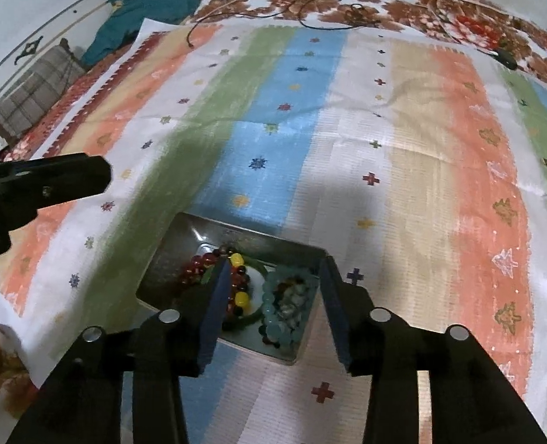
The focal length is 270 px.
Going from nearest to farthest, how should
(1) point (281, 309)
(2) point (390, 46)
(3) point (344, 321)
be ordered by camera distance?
(3) point (344, 321)
(1) point (281, 309)
(2) point (390, 46)

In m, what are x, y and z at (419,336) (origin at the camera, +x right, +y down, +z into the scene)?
(0.045, 0.037, 0.069)

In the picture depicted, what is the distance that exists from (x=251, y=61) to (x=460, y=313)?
1.760 feet

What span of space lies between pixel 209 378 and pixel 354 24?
0.758 meters

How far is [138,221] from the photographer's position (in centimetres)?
30.9

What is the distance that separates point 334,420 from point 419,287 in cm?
14.9

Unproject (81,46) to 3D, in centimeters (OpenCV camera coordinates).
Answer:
(-76.4, -66.7, 67.8)

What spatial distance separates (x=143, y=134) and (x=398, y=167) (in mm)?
393

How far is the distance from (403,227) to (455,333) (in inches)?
8.61

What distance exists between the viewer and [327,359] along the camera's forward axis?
21.2 centimetres

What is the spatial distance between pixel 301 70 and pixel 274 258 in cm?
35.8

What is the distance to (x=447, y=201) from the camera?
0.882 feet

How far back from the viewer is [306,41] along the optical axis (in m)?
0.481

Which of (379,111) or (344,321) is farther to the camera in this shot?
(379,111)

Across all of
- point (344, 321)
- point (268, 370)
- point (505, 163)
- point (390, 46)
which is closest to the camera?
point (344, 321)

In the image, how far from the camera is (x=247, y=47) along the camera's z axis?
0.497m

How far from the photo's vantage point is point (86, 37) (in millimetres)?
678

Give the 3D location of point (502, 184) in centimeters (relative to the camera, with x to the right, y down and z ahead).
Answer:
(31.0, -4.3, 26.4)

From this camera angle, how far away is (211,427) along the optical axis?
0.605ft

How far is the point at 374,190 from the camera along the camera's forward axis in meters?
0.289

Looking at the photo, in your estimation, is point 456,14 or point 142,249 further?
point 456,14

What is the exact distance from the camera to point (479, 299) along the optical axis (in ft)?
0.696

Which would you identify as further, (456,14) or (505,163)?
(456,14)
